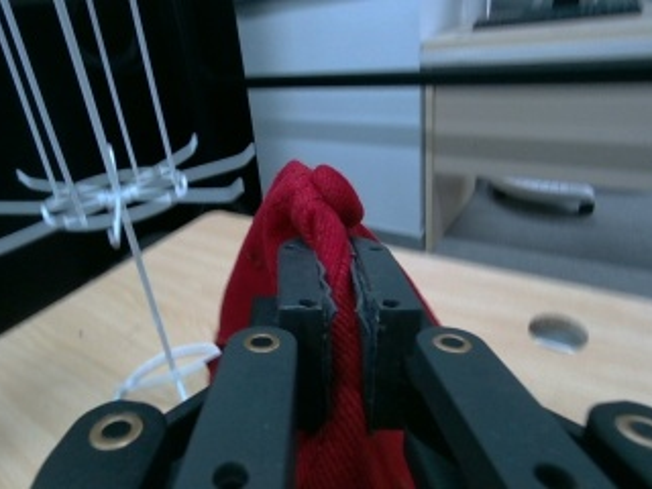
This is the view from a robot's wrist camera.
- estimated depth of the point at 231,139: 1.685 meters
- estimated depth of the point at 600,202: 1.814 meters
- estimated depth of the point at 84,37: 1.243 meters
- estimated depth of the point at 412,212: 1.627 meters
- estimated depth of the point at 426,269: 0.546 meters
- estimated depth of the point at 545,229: 1.683 meters
